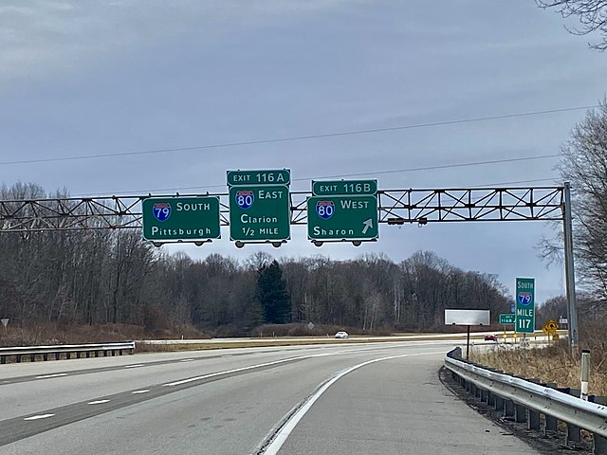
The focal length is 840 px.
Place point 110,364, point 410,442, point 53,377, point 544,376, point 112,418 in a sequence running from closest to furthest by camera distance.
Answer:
point 410,442, point 112,418, point 544,376, point 53,377, point 110,364

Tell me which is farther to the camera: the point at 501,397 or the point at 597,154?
the point at 597,154

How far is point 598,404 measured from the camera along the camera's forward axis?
9856 millimetres

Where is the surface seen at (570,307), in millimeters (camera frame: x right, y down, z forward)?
(10980, 3299, 34928)

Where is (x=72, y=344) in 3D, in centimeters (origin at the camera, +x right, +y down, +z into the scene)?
(-1456, 738, 5250)

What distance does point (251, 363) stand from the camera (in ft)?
137

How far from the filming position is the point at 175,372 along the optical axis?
32142 millimetres

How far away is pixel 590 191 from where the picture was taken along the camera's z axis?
1869 inches

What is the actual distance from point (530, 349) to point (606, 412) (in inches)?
1144

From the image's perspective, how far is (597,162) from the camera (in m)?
46.7

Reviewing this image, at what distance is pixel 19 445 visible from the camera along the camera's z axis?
36.9 feet

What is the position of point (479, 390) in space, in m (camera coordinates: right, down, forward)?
(4.50, 4.16, 21.65)

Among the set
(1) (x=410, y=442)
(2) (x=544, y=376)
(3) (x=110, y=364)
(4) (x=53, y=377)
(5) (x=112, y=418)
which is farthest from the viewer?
(3) (x=110, y=364)

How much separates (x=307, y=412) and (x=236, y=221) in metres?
22.0

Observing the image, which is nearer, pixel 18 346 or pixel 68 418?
pixel 68 418

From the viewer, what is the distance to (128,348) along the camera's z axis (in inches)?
2194

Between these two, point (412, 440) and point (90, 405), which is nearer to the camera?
point (412, 440)

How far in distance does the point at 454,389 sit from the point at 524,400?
41.5ft

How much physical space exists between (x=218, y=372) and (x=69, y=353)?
16.7 m

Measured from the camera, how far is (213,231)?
38.9 metres

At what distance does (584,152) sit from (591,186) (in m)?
2.63

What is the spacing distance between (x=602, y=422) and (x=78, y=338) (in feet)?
213

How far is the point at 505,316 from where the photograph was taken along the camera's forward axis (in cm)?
3680
